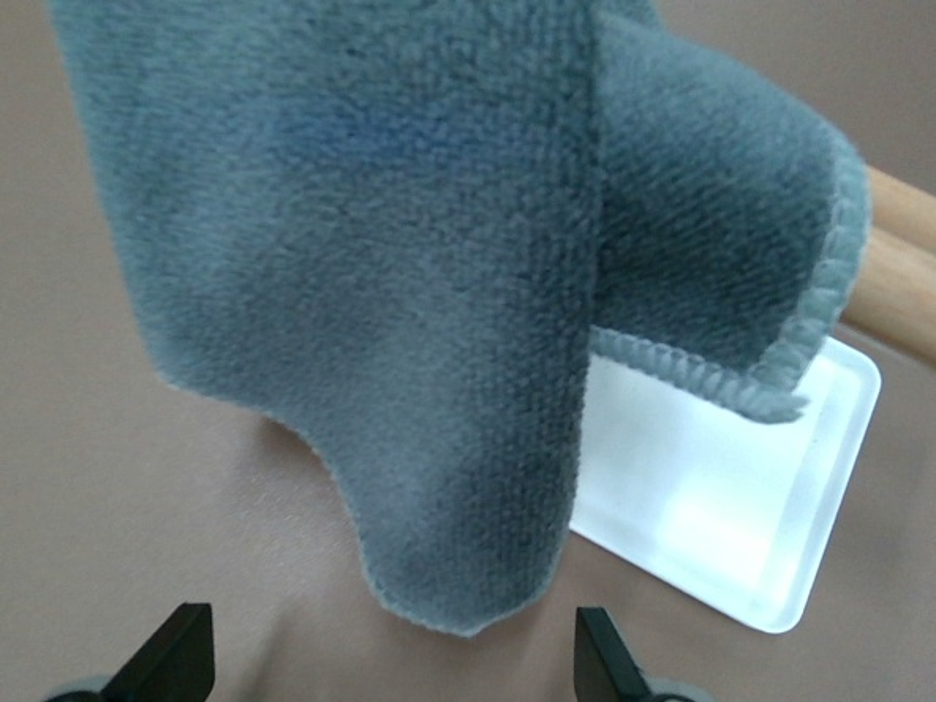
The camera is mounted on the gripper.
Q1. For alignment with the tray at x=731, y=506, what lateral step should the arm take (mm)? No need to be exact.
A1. right by 111 mm

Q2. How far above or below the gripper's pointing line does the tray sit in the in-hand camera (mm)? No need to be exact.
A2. up by 18 mm

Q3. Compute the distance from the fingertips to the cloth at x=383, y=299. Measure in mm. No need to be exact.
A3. 98 mm

